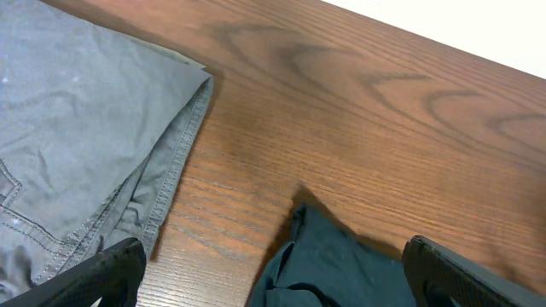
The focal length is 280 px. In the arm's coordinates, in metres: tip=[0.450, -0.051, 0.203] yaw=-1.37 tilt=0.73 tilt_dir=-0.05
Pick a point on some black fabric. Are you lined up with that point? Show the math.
Black fabric: at (327, 271)
Spot straight below the gripper: (231, 232)
Gap right in the picture ≈ 0.104 m
Gap up in the picture ≈ -0.042 m
Picture right, in the arm's axes = (cos(yaw), sin(yaw)) = (cos(-1.37), sin(-1.37)) = (0.199, -0.980)
Picture up, in the arm's axes = (-sin(yaw), cos(yaw)) = (0.980, 0.199)
Move = gap right × picture right + gap up × picture up = 0.104 × (0.199, -0.980) + (-0.042) × (0.980, 0.199) = (-0.020, -0.110) m
New position = tip + move = (0.450, -0.051) + (-0.020, -0.110) = (0.430, -0.161) m
Length of the move = √((-0.020)² + (-0.110)²) = 0.112 m
Lined up (within 0.02 m)? 0.112 ≥ 0.02, so no
